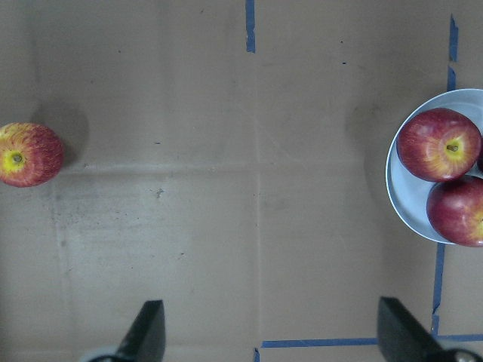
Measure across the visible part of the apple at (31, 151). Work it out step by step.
True span ≈ 6.7 cm
Opposite edges: (31, 123), (31, 185)
Apparent span = 185 − 123 = 62 px
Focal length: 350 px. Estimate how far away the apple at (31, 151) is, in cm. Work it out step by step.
Depth = focal length × true span ÷ apparent span = 350 × 6.7 ÷ 62 = 37.8 cm
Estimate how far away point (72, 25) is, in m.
0.394
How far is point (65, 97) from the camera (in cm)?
40.6
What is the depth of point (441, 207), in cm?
38.4
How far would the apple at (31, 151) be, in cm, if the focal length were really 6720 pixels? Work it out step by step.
Depth = focal length × true span ÷ apparent span = 6720 × 6.7 ÷ 62 = 726.2 cm
